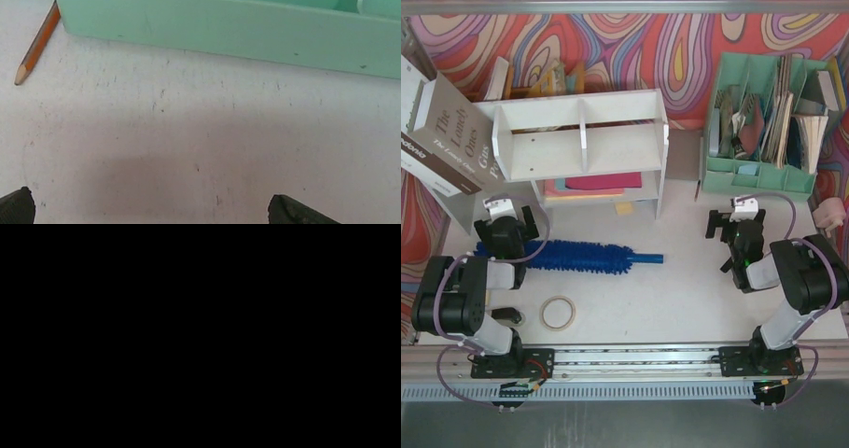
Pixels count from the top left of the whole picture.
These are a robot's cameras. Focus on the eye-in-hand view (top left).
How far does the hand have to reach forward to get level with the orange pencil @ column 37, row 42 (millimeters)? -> 119 mm
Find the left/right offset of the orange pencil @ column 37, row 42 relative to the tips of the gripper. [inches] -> Left by 2.8 in
